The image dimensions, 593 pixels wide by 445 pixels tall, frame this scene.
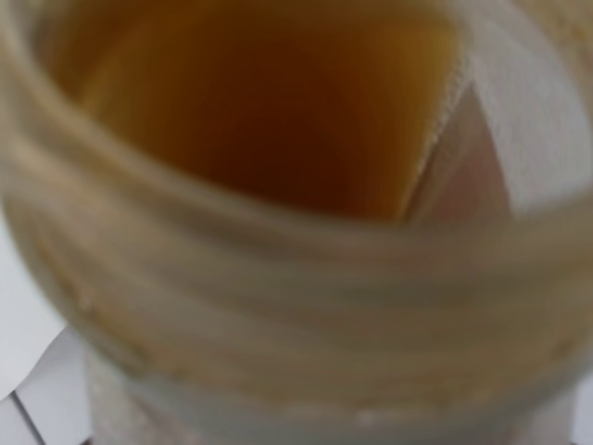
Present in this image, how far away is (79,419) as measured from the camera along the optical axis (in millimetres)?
324

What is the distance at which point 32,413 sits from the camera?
12.94 inches

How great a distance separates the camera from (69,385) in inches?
13.14

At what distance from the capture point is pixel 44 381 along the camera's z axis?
0.337 meters

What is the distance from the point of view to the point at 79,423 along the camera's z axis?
12.74 inches

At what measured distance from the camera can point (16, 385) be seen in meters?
0.336

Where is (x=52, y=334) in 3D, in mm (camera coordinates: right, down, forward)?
(-147, 66, 343)

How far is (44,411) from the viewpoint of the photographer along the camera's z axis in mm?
329

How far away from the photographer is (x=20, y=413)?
32.9 cm

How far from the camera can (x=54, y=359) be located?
0.342 metres
